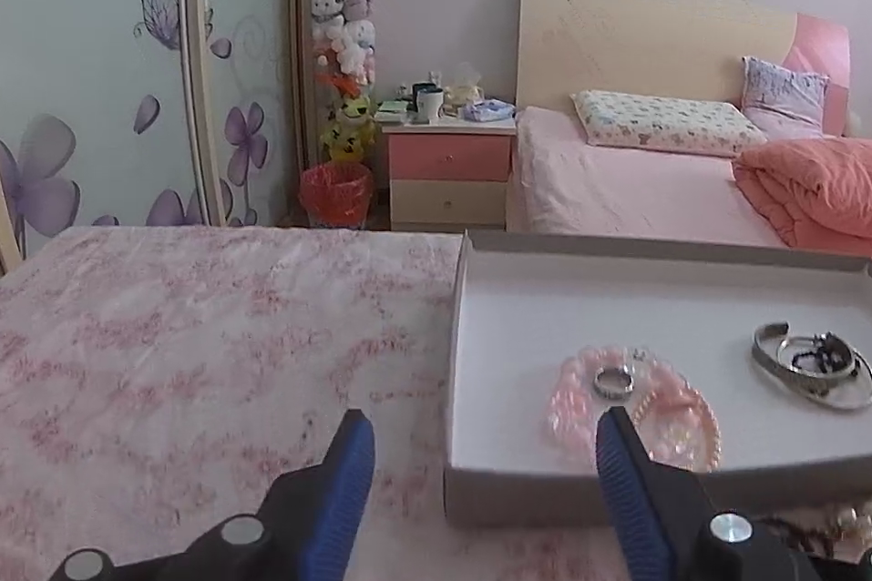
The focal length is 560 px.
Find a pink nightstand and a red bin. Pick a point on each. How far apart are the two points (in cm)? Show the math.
Pink nightstand: at (450, 176), depth ≈ 196.6 cm
Red bin: at (336, 194), depth ≈ 188.0 cm
Difference in the image plane ≈ 39.8 cm
Depth difference = 196.6 - 188.0 = 8.6 cm
Total distance = sqrt(difference in the image plane^2 + depth difference^2) = sqrt(39.8^2 + 8.6^2) = 40.7 cm
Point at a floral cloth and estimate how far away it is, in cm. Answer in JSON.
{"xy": [124, 385], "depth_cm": 26.2}
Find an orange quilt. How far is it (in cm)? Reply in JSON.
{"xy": [871, 189], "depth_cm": 104.0}
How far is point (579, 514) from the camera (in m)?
0.202
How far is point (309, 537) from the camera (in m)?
0.076
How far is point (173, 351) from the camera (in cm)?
29.2
